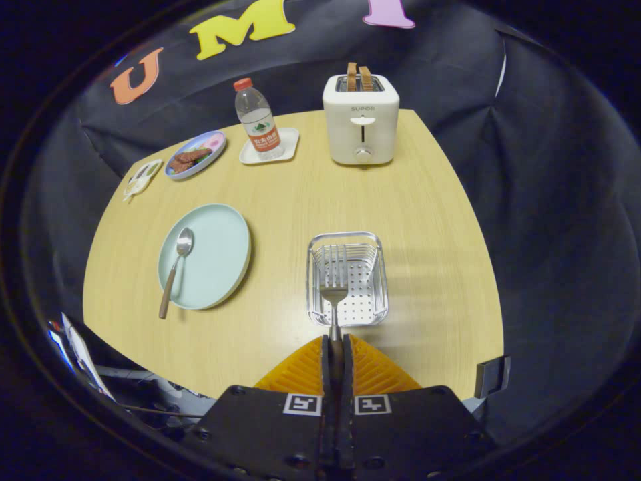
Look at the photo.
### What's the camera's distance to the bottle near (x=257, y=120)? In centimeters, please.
about 33.2 cm

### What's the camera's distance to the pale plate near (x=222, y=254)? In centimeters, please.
about 33.8 cm

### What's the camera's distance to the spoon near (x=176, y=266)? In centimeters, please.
about 32.0 cm

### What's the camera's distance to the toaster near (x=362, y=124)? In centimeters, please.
about 28.2 cm

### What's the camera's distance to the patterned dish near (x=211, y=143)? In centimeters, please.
about 51.4 cm

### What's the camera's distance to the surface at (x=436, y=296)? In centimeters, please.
about 26.5 cm

